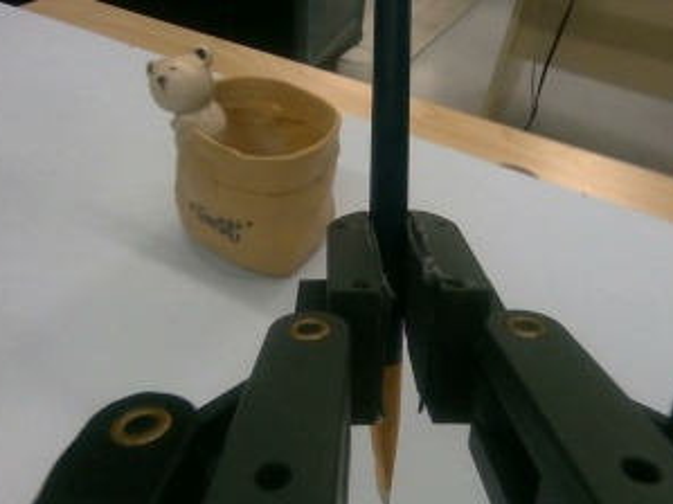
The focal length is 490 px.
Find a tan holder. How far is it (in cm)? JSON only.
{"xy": [255, 174], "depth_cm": 21.2}
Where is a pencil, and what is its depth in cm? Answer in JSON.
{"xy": [388, 219], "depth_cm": 9.1}
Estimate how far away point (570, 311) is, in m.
0.266
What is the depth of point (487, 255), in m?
0.292
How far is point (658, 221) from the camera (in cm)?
33.2
